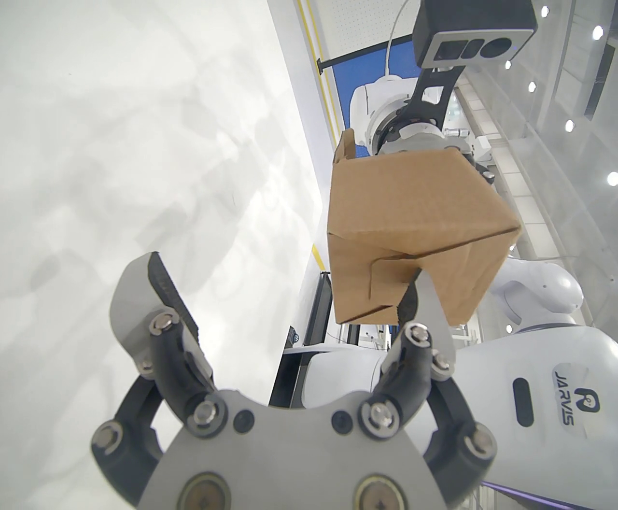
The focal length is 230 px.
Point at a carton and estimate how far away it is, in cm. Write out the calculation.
Location: (415, 207)
Edges: (327, 225), (515, 242)
Size in the image = sqrt((515 - 327)^2 + (242 - 225)^2) = 189 px
True size ≈ 7.9 cm
Distance = focal length * true size / size in the image = 230 * 7.9 / 189 = 9.6 cm
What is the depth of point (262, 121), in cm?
39.0
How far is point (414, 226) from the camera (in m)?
0.098
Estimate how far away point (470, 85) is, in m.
5.075
